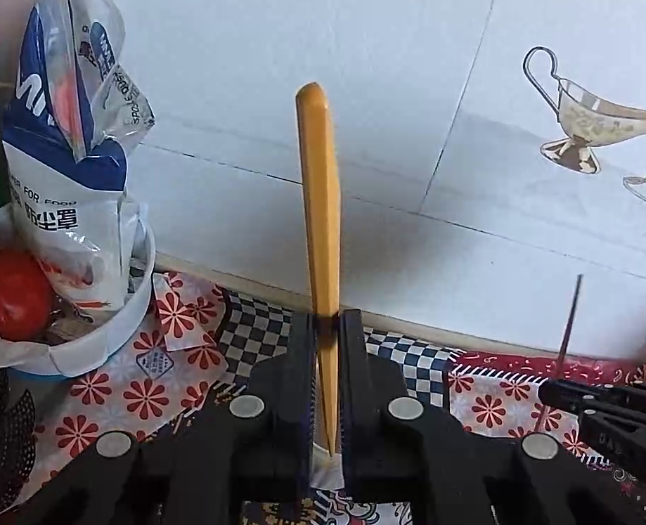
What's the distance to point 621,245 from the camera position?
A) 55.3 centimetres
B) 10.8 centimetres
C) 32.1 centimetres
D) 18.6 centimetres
C)
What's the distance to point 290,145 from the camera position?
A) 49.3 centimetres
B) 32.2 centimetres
B)
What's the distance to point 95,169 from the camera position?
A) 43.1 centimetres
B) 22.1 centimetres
B)
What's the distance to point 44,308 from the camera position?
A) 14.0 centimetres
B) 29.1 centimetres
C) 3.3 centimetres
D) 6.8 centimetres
B)
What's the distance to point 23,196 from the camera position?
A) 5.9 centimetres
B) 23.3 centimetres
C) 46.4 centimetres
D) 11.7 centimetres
B)
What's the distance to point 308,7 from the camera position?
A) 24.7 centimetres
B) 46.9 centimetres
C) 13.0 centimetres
A)
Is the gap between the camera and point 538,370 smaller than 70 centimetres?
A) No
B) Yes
B)
